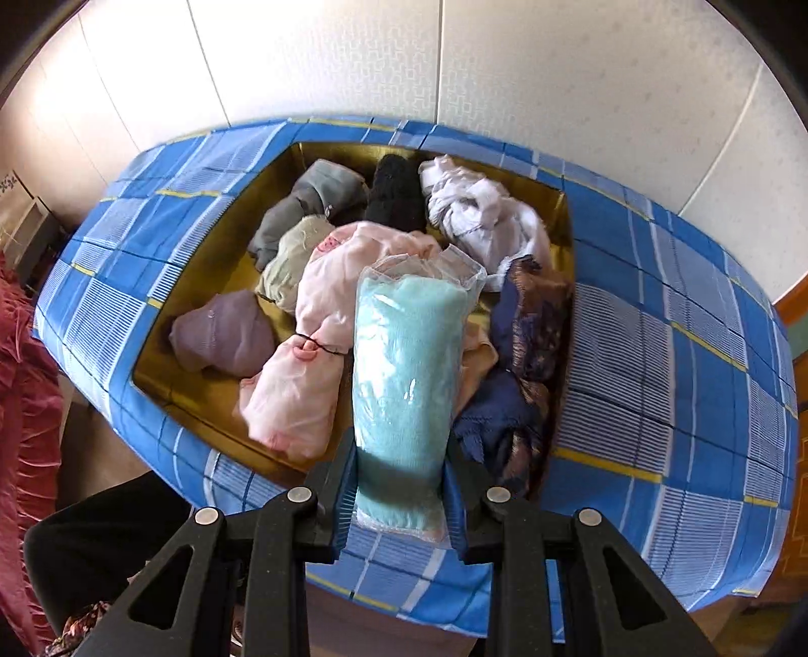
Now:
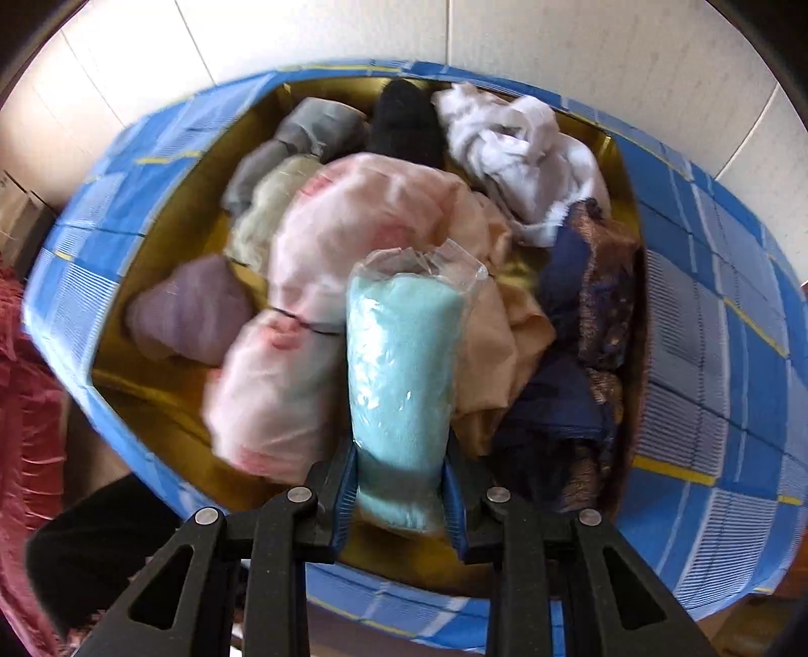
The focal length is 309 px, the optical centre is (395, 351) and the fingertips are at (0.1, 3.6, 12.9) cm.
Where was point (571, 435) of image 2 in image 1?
[503, 423]
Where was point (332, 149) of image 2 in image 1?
[337, 207]
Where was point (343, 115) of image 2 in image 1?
[347, 179]
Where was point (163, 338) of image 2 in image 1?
[203, 353]
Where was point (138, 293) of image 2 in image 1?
[176, 314]
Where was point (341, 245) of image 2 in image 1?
[346, 292]
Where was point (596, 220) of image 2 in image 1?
[530, 272]
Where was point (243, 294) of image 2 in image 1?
[267, 324]
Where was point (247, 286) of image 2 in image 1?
[269, 318]
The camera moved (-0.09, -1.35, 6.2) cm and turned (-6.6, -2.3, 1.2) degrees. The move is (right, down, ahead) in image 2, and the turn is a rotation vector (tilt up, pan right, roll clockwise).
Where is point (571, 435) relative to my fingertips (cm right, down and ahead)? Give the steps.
In image 1: (503, 423)
Lens distortion: too large to triangulate
Depth by eye ≈ 11.0 cm
Right of the camera ≈ 7.3 cm
Down from the camera ≈ 3.5 cm
Offset = (right, down, depth) - fingertips = (7.3, 3.5, 11.0) - (0.1, 3.6, 12.9) = (7.2, -0.1, -1.9) cm
Between the fingers? no
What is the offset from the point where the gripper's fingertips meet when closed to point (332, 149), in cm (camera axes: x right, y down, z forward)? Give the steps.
In image 1: (337, 207)
Lens distortion: too large to triangulate
Depth by eye ≈ 19.2 cm
Right of the camera ≈ -4.7 cm
Down from the camera ≈ -15.2 cm
Offset = (right, down, depth) - fingertips = (-4.7, -15.2, 19.2) - (0.1, 3.6, 12.9) = (-4.8, -18.8, 6.3) cm
Between the fingers? no
